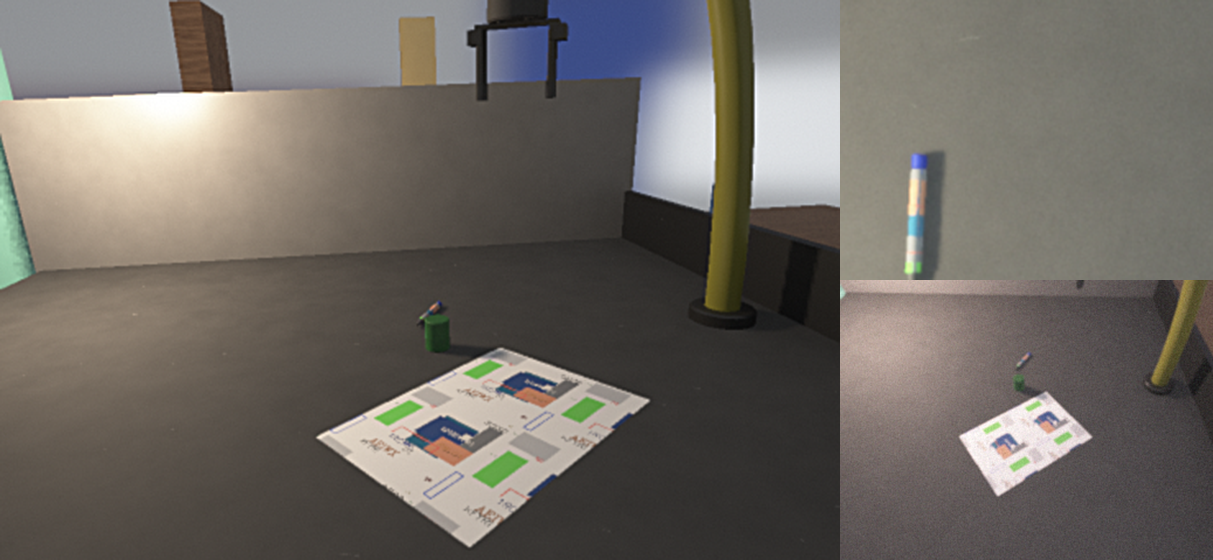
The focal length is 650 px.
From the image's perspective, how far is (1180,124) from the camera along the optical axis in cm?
44.7

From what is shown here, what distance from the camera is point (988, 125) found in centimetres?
47.0

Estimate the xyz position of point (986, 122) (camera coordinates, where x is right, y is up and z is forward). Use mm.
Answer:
(-27, 12, 470)

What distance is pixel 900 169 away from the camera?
0.476 metres

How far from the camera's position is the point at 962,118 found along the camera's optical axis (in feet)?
1.555

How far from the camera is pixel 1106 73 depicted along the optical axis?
46.1cm

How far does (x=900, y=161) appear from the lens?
477 mm

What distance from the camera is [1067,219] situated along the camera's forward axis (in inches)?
17.77

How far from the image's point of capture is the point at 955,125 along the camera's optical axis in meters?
0.474

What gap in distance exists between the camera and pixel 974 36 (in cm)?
48.0
